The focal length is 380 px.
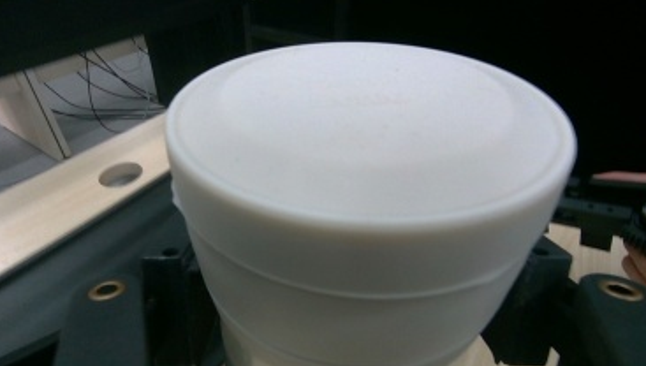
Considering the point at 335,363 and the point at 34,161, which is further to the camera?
the point at 34,161

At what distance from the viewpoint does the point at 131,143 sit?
49.5 cm

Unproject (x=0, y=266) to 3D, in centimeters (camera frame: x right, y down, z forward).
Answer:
(-28.7, 7.5, 32.4)

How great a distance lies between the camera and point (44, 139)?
1.480 m

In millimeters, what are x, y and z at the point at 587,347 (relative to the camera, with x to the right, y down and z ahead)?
(46, 29, 68)

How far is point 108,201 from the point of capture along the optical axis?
399 millimetres

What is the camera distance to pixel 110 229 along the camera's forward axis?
350 millimetres

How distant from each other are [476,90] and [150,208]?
354 mm

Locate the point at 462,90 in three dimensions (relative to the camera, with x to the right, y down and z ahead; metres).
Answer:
(0.027, -0.018, 0.077)

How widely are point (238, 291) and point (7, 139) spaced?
210.7 centimetres

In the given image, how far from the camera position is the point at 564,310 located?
79 mm

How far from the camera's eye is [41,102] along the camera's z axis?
1.364 metres

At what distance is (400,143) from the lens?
62 mm

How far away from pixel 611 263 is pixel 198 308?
1.222 ft

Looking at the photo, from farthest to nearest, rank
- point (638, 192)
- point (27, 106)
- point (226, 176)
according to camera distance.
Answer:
point (27, 106)
point (638, 192)
point (226, 176)

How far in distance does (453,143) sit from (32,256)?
39.3cm

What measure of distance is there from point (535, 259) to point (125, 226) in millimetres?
355

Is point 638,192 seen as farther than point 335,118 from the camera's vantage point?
Yes

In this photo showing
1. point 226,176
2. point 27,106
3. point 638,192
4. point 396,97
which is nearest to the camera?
point 226,176

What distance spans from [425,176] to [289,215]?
20mm

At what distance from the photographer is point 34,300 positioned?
0.297 m

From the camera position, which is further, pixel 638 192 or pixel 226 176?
pixel 638 192

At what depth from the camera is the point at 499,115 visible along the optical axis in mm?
69
